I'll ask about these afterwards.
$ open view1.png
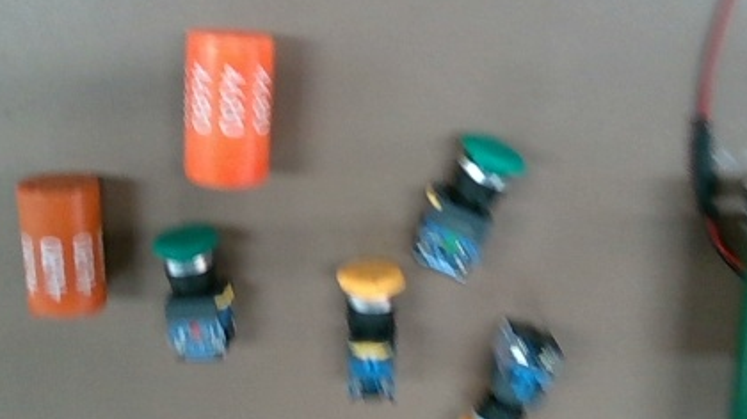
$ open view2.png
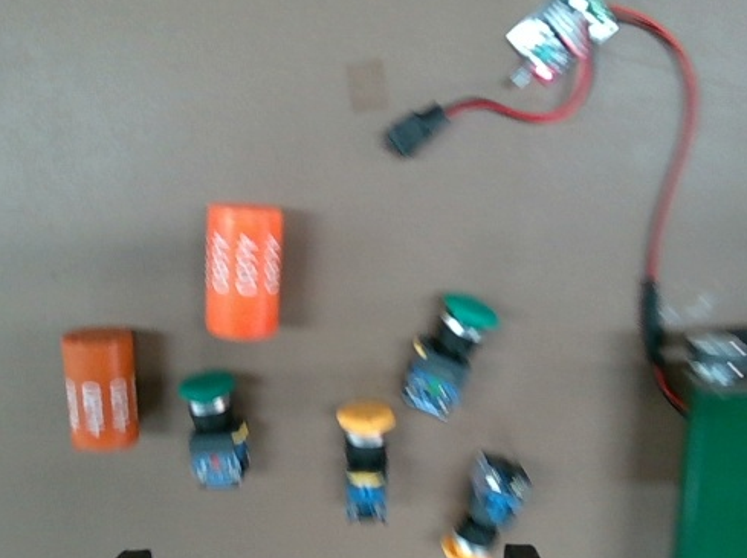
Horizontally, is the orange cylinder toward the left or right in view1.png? left
